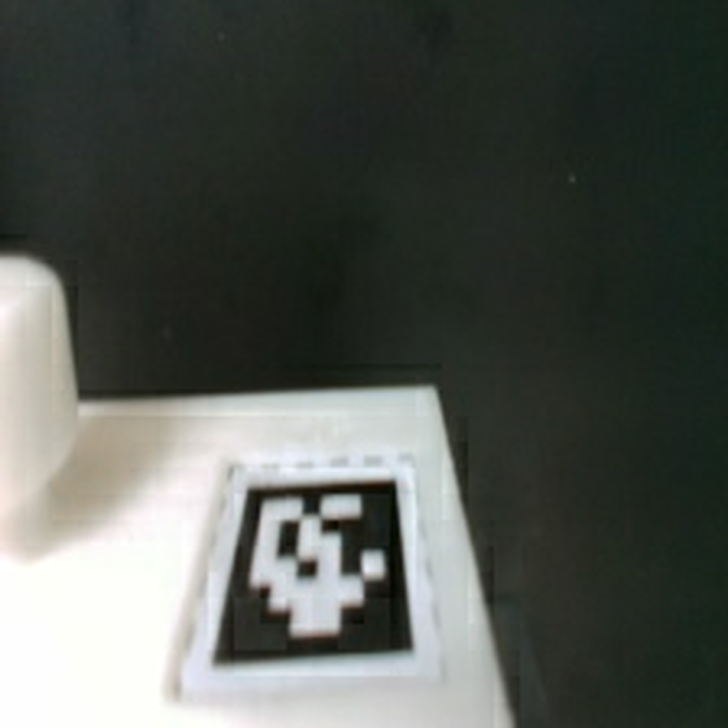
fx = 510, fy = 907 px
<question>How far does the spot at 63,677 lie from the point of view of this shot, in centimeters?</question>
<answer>approx. 6.8 centimeters</answer>
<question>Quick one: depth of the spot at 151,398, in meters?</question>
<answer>approx. 0.135 meters</answer>
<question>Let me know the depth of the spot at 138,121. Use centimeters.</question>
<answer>approx. 12.0 centimeters</answer>
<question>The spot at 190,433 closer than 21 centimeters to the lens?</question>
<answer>yes</answer>
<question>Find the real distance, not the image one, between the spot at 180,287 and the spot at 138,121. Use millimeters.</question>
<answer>approx. 24 millimeters</answer>
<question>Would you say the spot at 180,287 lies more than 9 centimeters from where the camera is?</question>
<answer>yes</answer>
